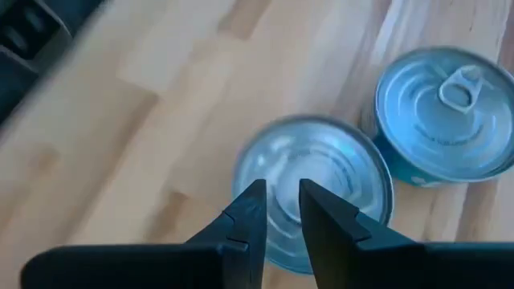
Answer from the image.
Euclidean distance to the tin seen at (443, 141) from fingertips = 9.7 cm
